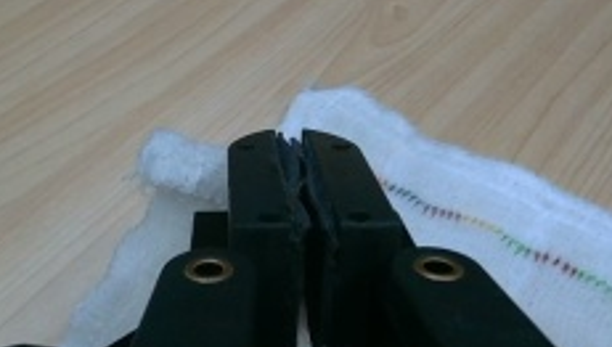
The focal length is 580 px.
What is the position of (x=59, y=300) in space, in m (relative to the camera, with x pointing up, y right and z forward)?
(-0.038, -0.074, 0.164)

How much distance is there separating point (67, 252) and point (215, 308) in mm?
123

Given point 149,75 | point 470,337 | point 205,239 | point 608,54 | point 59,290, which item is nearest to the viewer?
point 470,337

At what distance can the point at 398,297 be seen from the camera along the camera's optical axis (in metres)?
0.07

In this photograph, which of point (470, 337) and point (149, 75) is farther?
point (149, 75)

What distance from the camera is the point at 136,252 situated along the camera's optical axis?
6.91 inches

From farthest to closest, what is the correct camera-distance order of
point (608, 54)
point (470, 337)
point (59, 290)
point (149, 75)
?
point (608, 54), point (149, 75), point (59, 290), point (470, 337)

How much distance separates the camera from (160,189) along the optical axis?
189 mm

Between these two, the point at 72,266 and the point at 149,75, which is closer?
the point at 72,266

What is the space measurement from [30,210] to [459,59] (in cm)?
17.2

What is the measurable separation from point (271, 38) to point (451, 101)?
0.07 meters

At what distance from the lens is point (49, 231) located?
0.577 ft

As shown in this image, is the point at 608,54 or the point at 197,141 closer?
the point at 197,141

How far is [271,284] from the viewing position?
83 mm

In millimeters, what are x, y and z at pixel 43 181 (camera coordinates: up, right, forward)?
(-3, -89, 186)

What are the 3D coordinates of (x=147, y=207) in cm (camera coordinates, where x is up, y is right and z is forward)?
(-1.1, -5.2, 18.5)

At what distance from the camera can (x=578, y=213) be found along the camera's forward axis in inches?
7.93

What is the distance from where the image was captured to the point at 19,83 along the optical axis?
0.21 m

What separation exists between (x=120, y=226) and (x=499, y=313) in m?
0.14

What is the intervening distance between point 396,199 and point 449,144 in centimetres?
3.3

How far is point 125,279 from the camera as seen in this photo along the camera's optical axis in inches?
6.68

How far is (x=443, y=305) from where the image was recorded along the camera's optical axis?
71 millimetres
